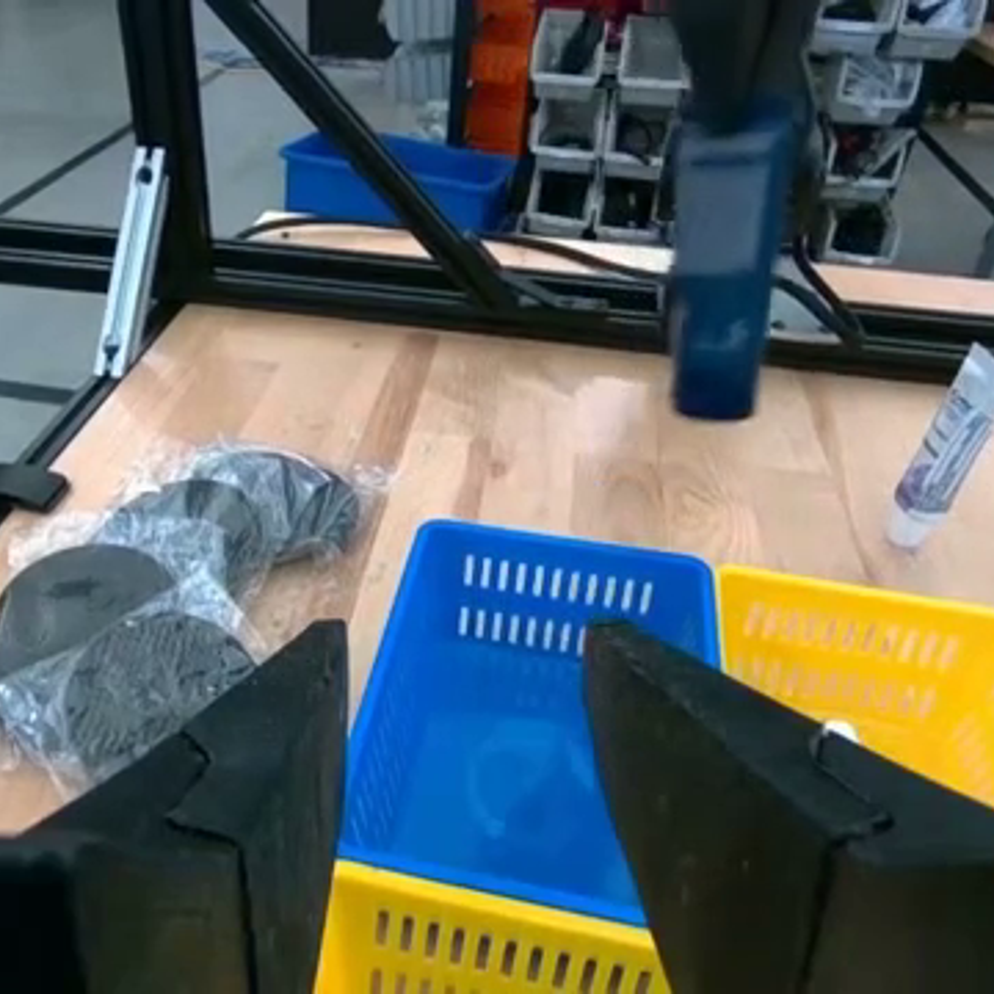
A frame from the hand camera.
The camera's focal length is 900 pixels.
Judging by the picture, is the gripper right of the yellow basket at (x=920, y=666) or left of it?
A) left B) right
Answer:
A
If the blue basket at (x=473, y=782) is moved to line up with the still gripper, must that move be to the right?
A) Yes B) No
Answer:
B
